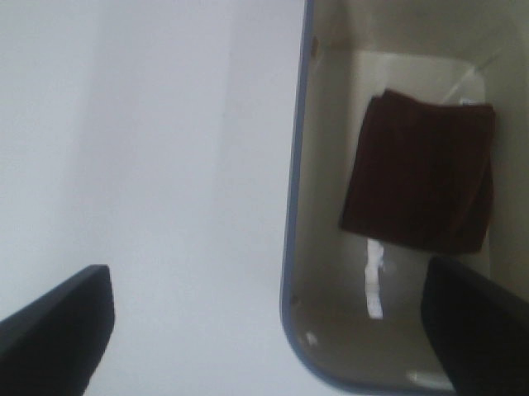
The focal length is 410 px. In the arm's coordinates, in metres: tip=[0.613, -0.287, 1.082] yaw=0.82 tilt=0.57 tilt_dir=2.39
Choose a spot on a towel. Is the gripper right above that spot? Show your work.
Towel: pixel (419, 193)
Spot straight below the gripper: (257, 275)
Error right in the picture: about 0.178 m
Error up in the picture: about 0.088 m
Picture right, in the arm's axes = (cos(yaw), sin(yaw)) = (cos(0.82), sin(0.82)) = (0.682, 0.731)
Picture up, in the arm's axes = (-sin(yaw), cos(yaw)) = (-0.731, 0.682)
Move = error right * picture right + error up * picture up = 0.178 * (0.682, 0.731) + 0.088 * (-0.731, 0.682) = (0.057, 0.190) m
New position = tip + move = (0.613, -0.287) + (0.057, 0.190) = (0.670, -0.097) m
Distance to move = sqrt(0.057^2 + 0.190^2) = 0.198 m
Lined up (within 0.02 m)? 0.198 >= 0.02, so no
